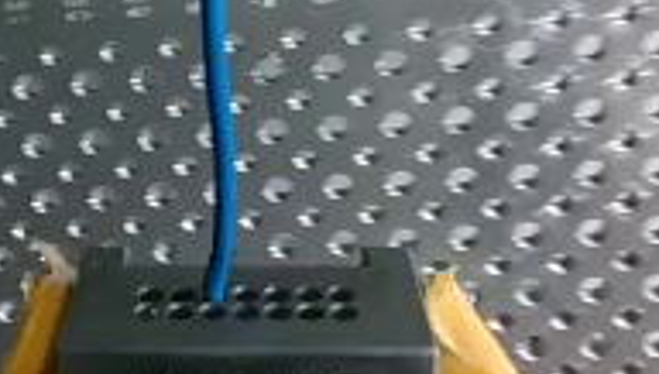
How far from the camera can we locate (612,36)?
0.33 metres

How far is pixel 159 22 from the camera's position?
327 millimetres

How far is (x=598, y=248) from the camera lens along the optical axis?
1.137 ft

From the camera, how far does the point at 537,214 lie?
344 millimetres

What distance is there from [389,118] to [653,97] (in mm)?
81

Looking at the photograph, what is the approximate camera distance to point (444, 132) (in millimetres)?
336

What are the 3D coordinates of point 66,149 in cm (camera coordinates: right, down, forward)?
(-8.8, -1.3, 34.1)

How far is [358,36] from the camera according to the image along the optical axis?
329 millimetres

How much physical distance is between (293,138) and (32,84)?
89mm

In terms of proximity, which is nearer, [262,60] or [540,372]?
[262,60]

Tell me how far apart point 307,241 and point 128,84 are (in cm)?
8.0

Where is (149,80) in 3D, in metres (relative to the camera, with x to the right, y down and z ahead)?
(-0.059, -0.035, 0.336)

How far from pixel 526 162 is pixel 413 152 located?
0.118 feet

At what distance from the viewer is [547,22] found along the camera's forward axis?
325 mm

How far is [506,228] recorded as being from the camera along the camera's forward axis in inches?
13.59

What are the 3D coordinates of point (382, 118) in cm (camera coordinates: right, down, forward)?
(1.7, -2.2, 33.5)

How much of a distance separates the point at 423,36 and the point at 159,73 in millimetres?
85

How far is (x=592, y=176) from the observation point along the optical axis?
0.34m

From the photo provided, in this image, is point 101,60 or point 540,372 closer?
point 101,60

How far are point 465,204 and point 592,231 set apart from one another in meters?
0.04
